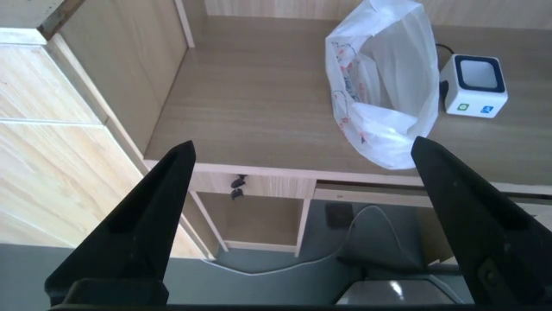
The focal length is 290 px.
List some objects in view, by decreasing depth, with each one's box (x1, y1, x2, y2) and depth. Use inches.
1. white plastic bag: [325, 0, 439, 169]; 24.2 in
2. white cube device: [440, 54, 508, 118]; 21.7 in
3. wooden cabinet: [0, 0, 552, 259]; 15.7 in

